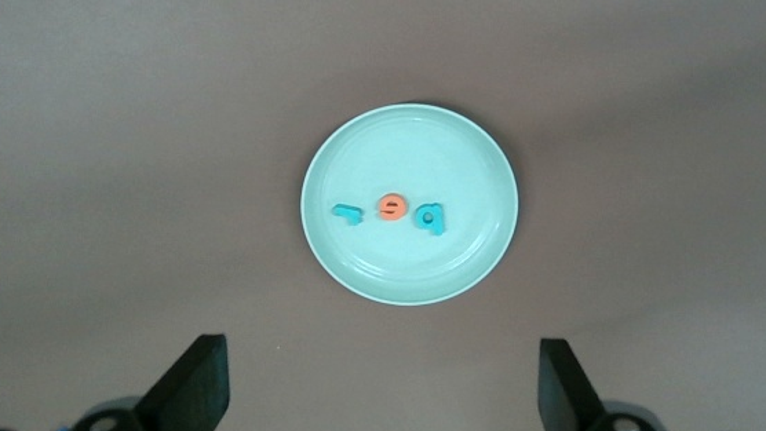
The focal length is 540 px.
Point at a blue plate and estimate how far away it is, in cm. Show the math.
Position in the image: (409, 196)
Opposite edges: (301, 205), (517, 205)
Size in pixels = 517 − 301 = 216 px
True size ≈ 19.8 cm
Depth = focal length × true size ÷ size in pixels = 540 × 19.8 ÷ 216 = 49.5 cm
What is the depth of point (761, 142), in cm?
50.5
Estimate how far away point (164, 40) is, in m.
0.459
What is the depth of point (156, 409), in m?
0.113
